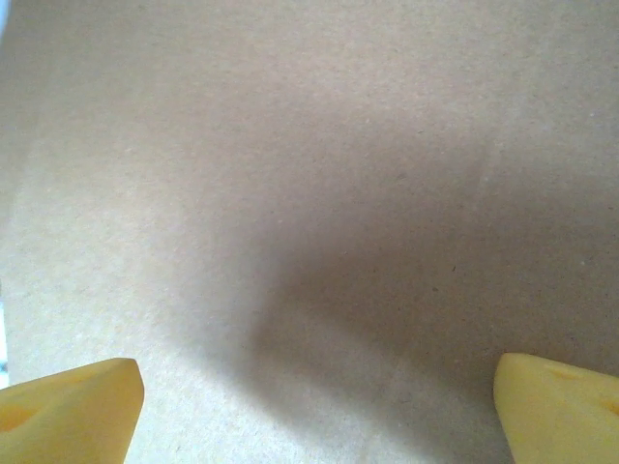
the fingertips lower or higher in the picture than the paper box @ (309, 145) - lower
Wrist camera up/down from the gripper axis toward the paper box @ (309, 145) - up
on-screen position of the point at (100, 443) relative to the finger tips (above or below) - below
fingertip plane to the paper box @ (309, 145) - 1.9 inches
